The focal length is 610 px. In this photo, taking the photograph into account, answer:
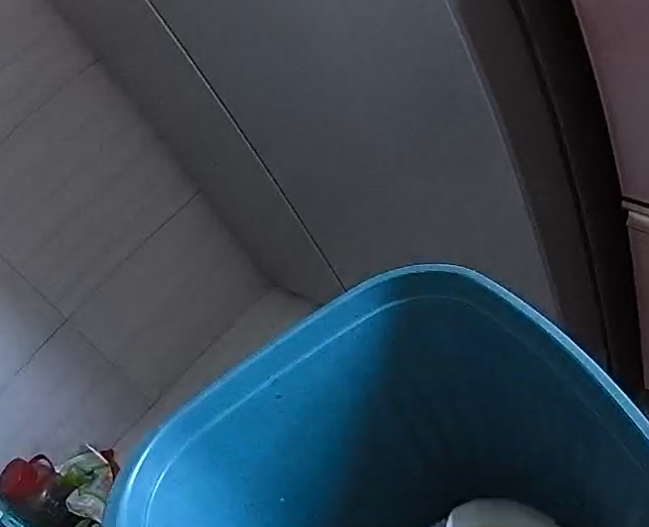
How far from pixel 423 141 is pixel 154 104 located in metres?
0.693

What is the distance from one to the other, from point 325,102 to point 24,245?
771mm

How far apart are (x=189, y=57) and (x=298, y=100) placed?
23.5cm

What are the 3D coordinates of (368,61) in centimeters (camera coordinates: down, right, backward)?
(-21.7, 4.6, -62.1)

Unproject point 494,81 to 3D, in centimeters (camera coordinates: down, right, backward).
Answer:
(-16.8, 14.7, -51.4)

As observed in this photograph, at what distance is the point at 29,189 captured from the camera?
45.45 inches

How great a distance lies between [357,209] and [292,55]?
0.269 m

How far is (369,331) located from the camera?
0.924 feet

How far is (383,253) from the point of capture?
3.078ft

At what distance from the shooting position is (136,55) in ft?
3.363

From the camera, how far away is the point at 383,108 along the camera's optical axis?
667mm

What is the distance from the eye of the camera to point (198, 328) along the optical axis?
145.7 cm

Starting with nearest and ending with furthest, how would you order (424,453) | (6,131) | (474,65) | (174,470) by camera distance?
(174,470)
(424,453)
(474,65)
(6,131)

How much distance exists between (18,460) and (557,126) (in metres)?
1.268

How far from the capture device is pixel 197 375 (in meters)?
1.442

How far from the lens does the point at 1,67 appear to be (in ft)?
3.474

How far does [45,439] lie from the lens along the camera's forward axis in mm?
1282

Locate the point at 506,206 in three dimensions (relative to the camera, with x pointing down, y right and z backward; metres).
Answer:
(-0.066, 0.189, -0.624)

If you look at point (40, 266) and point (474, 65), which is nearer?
point (474, 65)

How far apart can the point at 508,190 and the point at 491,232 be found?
0.085 meters

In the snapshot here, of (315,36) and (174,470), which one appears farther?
(315,36)

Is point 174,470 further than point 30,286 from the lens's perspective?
No

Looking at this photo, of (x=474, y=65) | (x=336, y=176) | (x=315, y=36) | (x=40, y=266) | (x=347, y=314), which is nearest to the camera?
(x=347, y=314)
